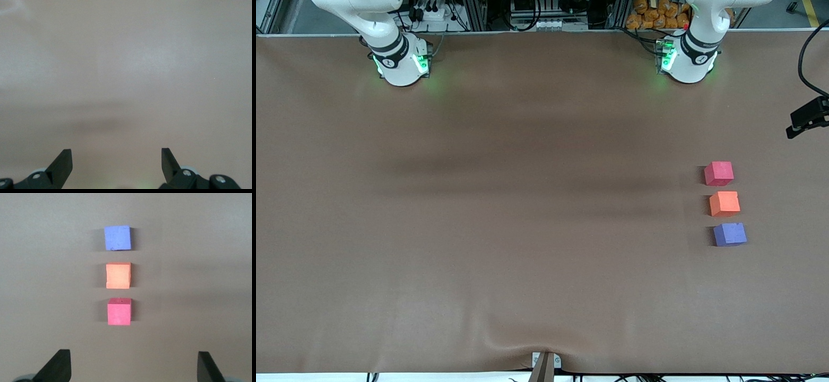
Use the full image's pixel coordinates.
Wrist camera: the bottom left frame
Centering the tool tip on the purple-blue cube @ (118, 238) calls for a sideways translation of 6 centimeters to the left.
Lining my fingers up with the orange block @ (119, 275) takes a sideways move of 6 centimeters to the left.
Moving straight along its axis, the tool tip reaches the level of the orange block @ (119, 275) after 40 centimeters.
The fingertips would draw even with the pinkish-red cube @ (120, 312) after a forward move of 41 centimeters.
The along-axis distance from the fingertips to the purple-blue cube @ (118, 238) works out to 39 centimeters.
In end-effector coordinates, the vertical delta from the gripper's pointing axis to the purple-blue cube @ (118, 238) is 14 centimeters up.
